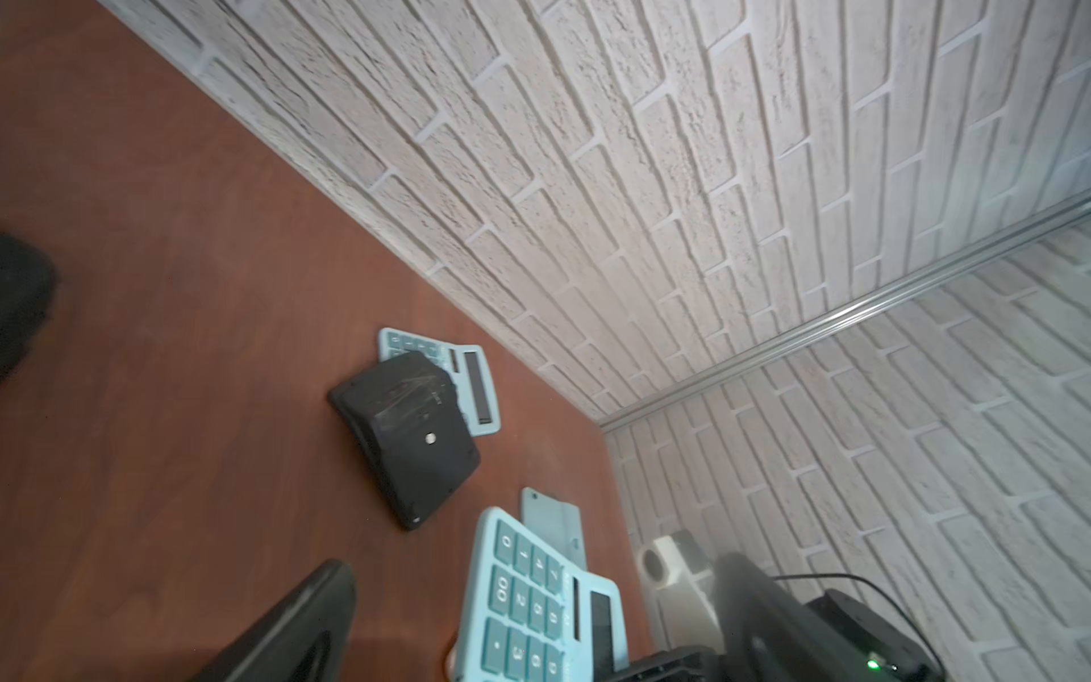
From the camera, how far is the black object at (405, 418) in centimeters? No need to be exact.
36 cm

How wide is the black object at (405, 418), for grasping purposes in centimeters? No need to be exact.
10 cm

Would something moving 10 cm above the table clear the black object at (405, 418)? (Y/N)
Y

